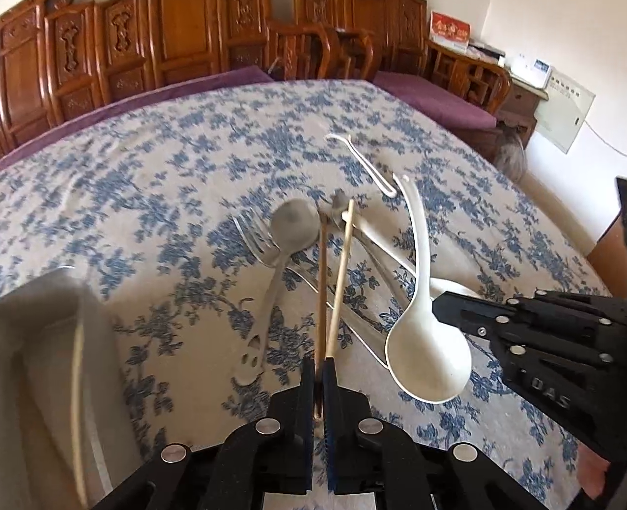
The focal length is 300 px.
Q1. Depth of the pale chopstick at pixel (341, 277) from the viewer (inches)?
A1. 8.8 in.

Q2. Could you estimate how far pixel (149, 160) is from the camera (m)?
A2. 0.350 m.

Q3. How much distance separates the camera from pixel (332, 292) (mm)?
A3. 231 mm.

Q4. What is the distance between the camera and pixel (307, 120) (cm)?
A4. 44.8 cm.

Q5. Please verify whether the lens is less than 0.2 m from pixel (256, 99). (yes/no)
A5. No.

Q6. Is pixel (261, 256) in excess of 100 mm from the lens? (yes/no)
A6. Yes.

